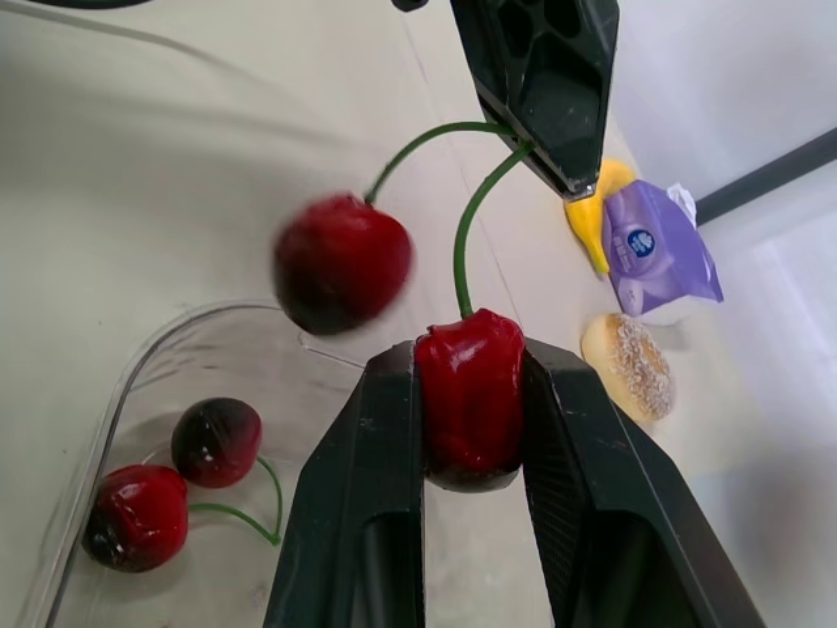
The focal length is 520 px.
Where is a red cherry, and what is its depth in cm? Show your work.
Location: (344, 254)
Edges: (288, 314), (387, 215)
Size in pixels = sqrt((387 - 288)**2 + (314 - 215)**2) = 140 px
True size ~ 2.6 cm
Depth = focal length * true size / size in pixels = 520 * 2.6 / 140 = 9.7 cm
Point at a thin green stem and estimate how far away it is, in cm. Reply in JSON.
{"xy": [245, 517], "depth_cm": 18.8}
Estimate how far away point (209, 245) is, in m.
0.224
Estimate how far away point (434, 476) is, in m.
0.086
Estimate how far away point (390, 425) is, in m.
0.069
